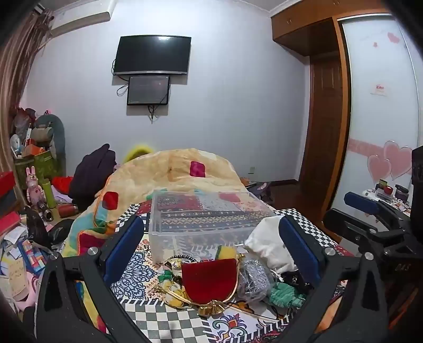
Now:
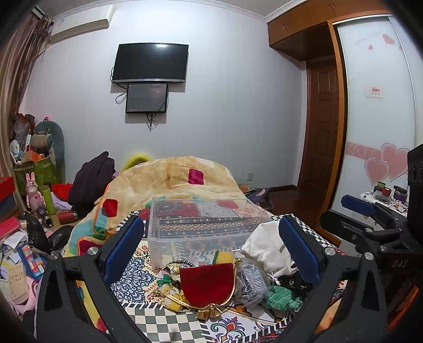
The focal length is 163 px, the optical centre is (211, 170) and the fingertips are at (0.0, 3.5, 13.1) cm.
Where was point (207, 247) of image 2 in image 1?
[209, 241]
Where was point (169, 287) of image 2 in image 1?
[171, 283]
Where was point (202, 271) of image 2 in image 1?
[204, 266]
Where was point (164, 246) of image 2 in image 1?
[165, 240]
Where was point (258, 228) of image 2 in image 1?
[262, 223]
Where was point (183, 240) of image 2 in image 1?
[184, 234]
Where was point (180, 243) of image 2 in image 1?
[182, 237]
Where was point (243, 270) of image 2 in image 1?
[246, 266]
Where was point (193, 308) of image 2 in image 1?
[195, 305]
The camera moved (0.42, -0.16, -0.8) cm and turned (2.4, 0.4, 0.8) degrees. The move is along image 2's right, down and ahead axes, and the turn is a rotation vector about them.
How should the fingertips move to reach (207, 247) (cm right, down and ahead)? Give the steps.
Match in image 1: (209, 241)
Lens distortion: small
Corrected for the turn = (209, 241) rotated by (-2.4, -0.4, -0.8) degrees = (209, 249)
Disparity in x = 209 - 207 = 2 px, too small to triangulate
Depth ≈ 26.0 cm
Right of the camera ≈ -0.7 cm
Down from the camera ≈ 13.3 cm
From the fingertips = (right, down, depth) - fingertips = (-0.7, 13.3, 26.0) - (0.0, 3.5, 13.1) = (-0.7, 9.8, 12.9) cm
If I closed now, would that point be between the fingertips? no
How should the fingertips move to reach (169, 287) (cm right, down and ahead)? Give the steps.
Match in image 1: (171, 283)
Lens distortion: too large to triangulate
Depth ≈ 19.5 cm
Right of the camera ≈ -6.4 cm
Down from the camera ≈ 18.0 cm
From the fingertips = (right, down, depth) - fingertips = (-6.4, 18.0, 19.5) - (0.0, 3.5, 13.1) = (-6.4, 14.5, 6.4) cm
If I closed now, would that point be between the fingertips? no
